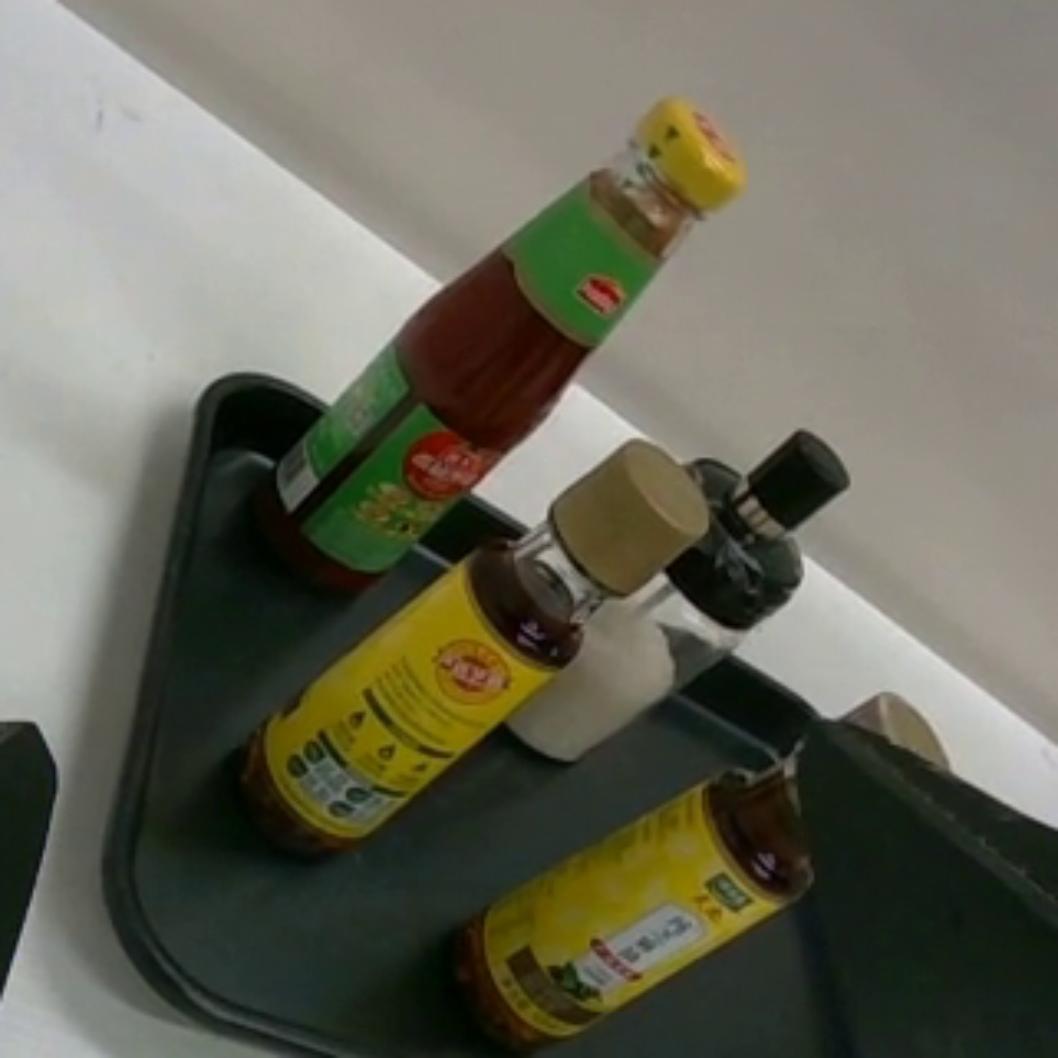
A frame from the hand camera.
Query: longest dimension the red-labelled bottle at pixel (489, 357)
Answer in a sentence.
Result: Judging from the image, the red-labelled bottle at pixel (489, 357) is about 0.189 meters long.
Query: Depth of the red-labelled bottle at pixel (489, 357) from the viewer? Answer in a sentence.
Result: In camera coordinates, the red-labelled bottle at pixel (489, 357) has a depth of 0.376 meters.
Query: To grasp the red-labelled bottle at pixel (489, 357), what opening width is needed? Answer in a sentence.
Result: Side to side, the width of the red-labelled bottle at pixel (489, 357) is about 0.047 meters.
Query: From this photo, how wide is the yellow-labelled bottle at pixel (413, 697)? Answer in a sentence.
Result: The true width of the yellow-labelled bottle at pixel (413, 697) is 0.037 meters.
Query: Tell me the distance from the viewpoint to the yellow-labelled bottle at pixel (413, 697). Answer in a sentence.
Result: The yellow-labelled bottle at pixel (413, 697) has a depth from the camera of 0.322 meters.
